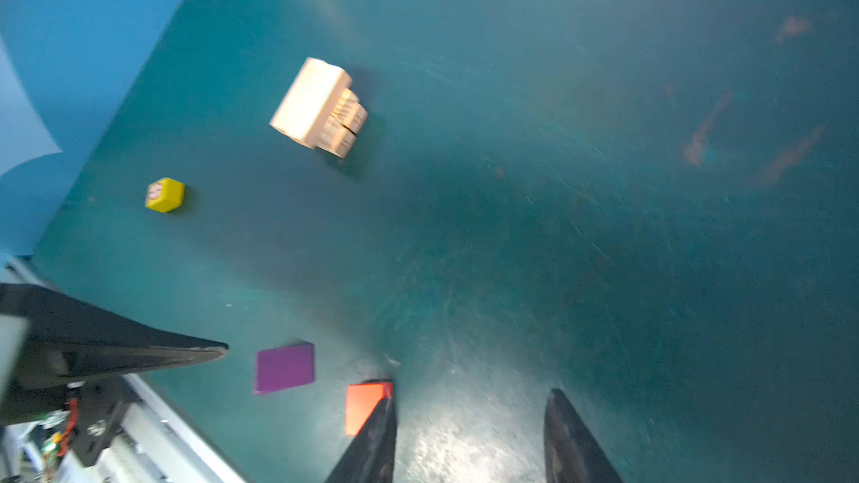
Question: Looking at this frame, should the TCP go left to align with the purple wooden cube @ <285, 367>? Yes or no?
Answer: yes

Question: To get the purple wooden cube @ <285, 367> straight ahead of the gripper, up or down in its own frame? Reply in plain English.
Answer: In the tool frame, the vertical direction toward the purple wooden cube @ <285, 367> is down.

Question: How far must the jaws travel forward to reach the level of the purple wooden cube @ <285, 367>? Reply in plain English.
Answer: The approach-axis offset between the TCP and the purple wooden cube @ <285, 367> is 4.8 inches.

